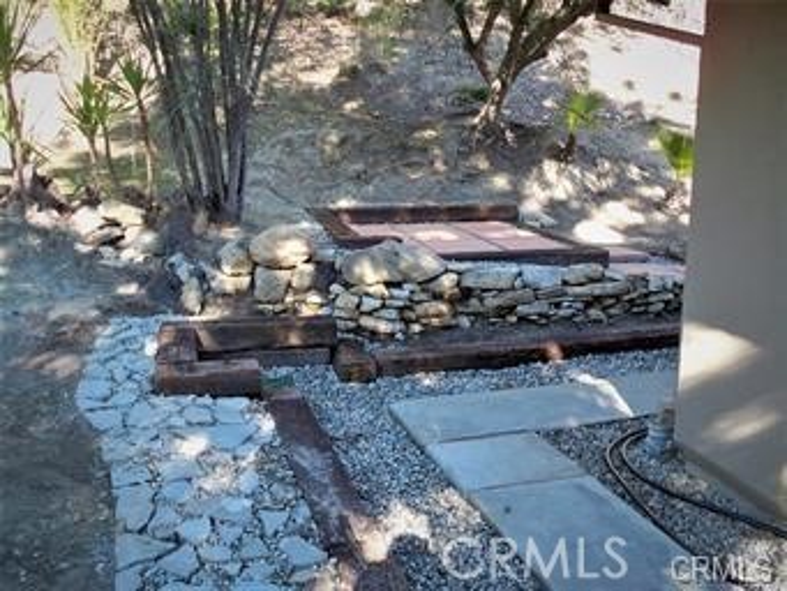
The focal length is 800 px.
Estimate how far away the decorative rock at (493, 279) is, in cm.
532.0
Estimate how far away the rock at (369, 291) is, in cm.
612.0
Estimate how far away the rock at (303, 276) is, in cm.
528.0
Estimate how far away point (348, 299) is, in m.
6.042
